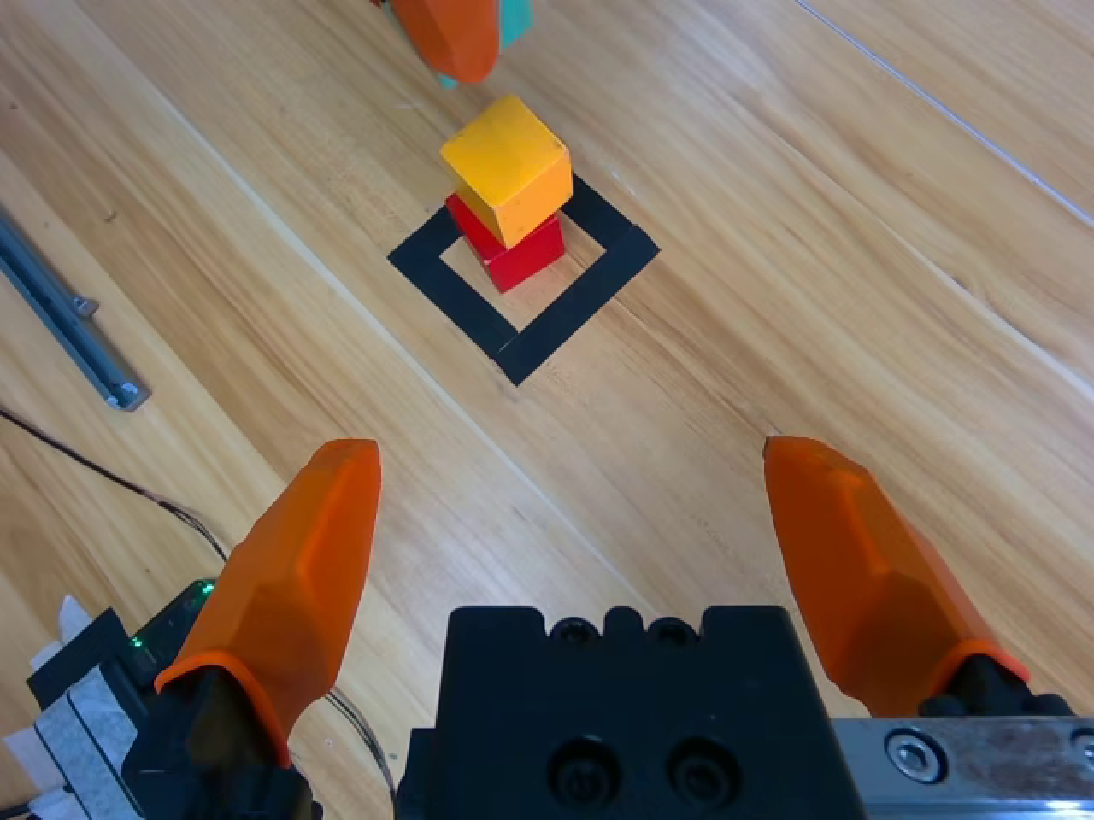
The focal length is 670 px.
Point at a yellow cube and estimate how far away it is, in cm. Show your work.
Position in the image: (506, 161)
Edge pixels: (471, 123), (549, 214)
Size in the image = √((549 − 471)² + (214 − 123)²) = 120 px
Real size ≈ 4.9 cm
Depth = focal length × real size / size in the image = 670 × 4.9 / 120 = 27.4 cm
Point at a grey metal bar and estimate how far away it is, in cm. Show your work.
Position in the image: (65, 311)
Edge pixels: (49, 327), (85, 298)
Size in the image = √((85 − 49)² + (327 − 298)²) = 46 px
Real size ≈ 2.4 cm
Depth = focal length × real size / size in the image = 670 × 2.4 / 46 = 35.0 cm
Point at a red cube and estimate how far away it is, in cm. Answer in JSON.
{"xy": [510, 265], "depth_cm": 32.3}
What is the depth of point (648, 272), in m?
0.343
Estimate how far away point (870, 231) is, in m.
0.334
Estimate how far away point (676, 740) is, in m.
0.068
